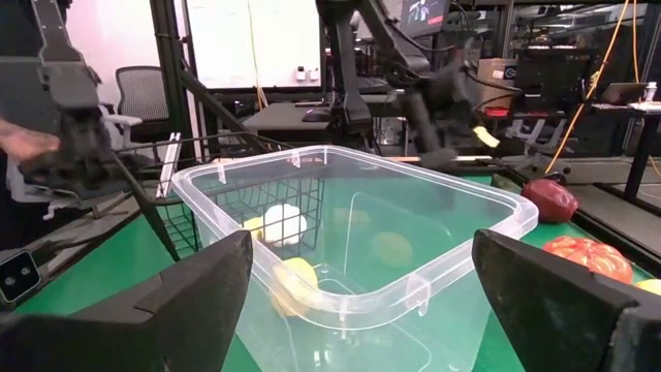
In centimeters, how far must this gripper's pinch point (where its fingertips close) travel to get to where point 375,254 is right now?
23.6

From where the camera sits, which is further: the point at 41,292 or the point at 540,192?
the point at 540,192

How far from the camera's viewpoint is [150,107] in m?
3.46

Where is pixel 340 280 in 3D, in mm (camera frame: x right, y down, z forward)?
(6, 104, 379)

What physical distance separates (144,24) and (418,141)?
372.2cm

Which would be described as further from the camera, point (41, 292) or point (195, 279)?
point (41, 292)

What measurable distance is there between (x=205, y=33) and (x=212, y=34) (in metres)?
0.08

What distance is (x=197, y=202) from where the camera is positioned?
8.95 inches

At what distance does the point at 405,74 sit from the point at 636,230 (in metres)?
0.43

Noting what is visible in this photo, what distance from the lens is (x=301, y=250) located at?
38.3 centimetres

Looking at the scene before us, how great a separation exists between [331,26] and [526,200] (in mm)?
578

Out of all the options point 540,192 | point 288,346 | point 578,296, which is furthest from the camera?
point 540,192

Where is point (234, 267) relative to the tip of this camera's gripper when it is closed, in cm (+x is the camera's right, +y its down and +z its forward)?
(-3.8, 0.3, -1.7)

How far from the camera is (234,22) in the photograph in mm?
3447

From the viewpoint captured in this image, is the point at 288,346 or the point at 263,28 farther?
the point at 263,28

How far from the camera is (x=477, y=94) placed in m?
0.54

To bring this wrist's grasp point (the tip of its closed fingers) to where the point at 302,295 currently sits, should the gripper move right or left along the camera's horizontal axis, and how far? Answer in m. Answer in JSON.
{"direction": "left", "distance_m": 0.024}

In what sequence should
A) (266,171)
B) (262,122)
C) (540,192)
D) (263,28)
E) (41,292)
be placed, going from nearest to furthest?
(266,171) < (41,292) < (540,192) < (262,122) < (263,28)

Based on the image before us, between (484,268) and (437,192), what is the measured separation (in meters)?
0.17

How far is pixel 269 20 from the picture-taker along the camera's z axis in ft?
11.28

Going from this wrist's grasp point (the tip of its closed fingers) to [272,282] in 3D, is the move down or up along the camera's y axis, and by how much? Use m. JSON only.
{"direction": "down", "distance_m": 0.024}

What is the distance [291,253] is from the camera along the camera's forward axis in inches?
14.77

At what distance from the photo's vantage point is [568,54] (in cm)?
226.7

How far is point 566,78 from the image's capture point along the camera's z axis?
2313 mm

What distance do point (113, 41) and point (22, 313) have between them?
383.4 cm

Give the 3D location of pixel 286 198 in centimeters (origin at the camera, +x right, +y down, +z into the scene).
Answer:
(-5.1, 1.1, 35.2)

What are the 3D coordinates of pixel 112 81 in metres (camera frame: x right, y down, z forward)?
(-2.272, -1.087, 3.388)
